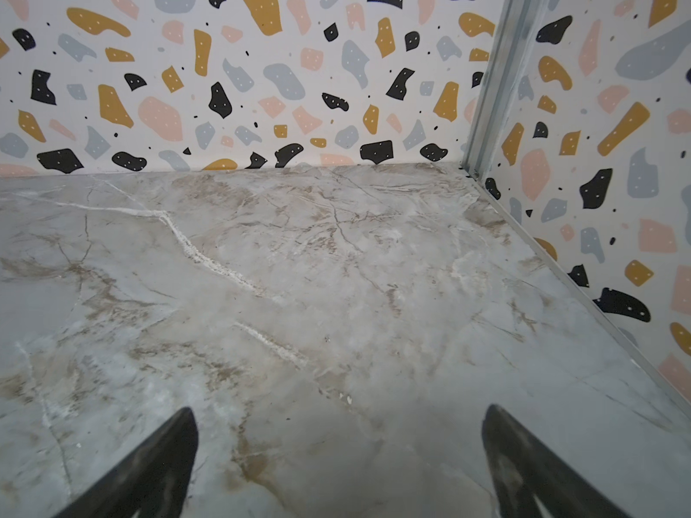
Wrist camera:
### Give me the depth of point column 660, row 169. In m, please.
around 0.266 m

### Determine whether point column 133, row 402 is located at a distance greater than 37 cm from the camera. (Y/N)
N

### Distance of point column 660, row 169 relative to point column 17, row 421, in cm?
around 51.9 cm

